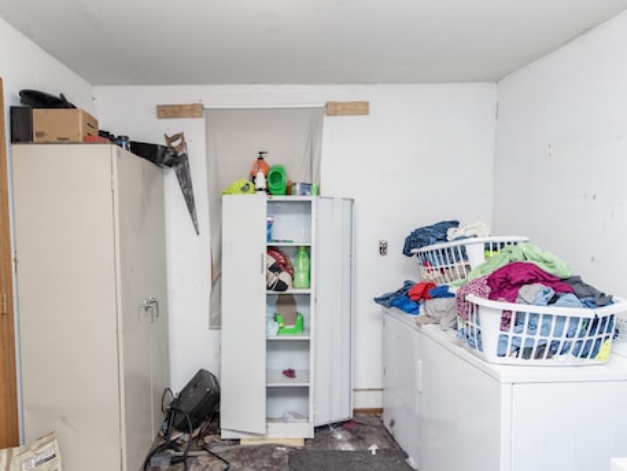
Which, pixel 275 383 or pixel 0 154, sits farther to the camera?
pixel 275 383

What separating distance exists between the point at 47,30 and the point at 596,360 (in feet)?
9.36

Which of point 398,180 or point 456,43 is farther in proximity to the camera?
point 398,180

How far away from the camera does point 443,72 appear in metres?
2.69

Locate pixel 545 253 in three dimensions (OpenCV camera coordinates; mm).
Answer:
(950, 75, 1672)

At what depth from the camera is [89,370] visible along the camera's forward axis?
1.78 meters

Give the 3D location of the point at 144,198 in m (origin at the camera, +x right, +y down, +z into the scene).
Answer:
(-1.01, -0.22, 2.18)

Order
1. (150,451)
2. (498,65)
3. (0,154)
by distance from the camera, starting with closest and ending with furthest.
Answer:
(0,154)
(150,451)
(498,65)

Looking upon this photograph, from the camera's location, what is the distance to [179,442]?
245 centimetres

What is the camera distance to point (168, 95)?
2750 millimetres

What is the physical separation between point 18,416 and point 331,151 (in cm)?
246

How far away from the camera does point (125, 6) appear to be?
1679mm

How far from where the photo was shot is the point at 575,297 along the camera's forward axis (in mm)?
1460

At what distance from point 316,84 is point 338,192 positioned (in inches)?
31.8

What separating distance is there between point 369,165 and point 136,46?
1.73 m

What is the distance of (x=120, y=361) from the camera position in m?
1.81

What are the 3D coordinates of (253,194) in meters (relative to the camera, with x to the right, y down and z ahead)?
(-0.40, -0.27, 2.45)

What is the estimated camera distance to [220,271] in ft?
9.11

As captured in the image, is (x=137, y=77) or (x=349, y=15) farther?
(x=137, y=77)

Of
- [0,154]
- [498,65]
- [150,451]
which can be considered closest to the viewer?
[0,154]

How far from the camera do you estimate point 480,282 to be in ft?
5.31

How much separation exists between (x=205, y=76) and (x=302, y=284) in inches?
62.5

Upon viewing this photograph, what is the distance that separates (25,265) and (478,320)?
206 centimetres
